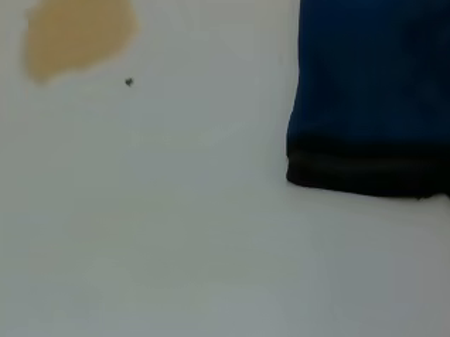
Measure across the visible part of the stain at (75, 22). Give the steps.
Physical size ≈ 6.1 cm
Edges: (24, 40), (131, 3)
Size in the image = √((131 - 24)² + (40 - 3)²) = 113 px
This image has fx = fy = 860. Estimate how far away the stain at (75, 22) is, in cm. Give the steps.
Depth = focal length × physical size / size in the image = 860 × 6.1 / 113 = 46.4 cm
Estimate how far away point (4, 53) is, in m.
0.473
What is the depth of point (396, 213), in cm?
40.6
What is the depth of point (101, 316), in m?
0.418
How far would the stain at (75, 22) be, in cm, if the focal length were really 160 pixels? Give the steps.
Depth = focal length × physical size / size in the image = 160 × 6.1 / 113 = 8.6 cm
